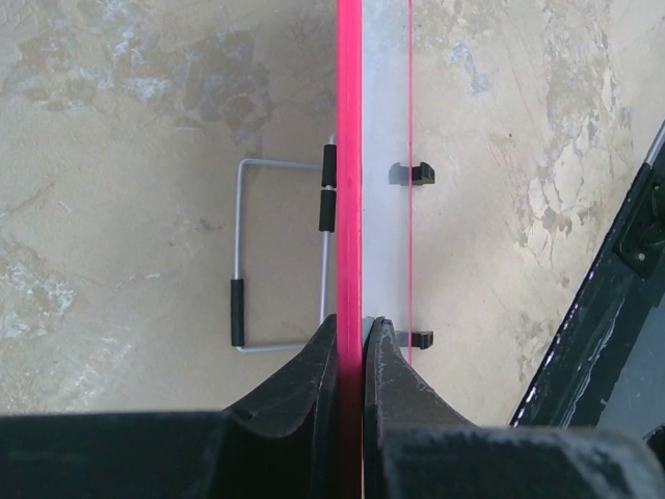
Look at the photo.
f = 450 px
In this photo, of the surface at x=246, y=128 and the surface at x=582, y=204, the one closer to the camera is the surface at x=246, y=128.
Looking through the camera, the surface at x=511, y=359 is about 46cm away.
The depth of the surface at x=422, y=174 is 40cm.
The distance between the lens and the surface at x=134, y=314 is 34cm.
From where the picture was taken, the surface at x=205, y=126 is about 36cm away.
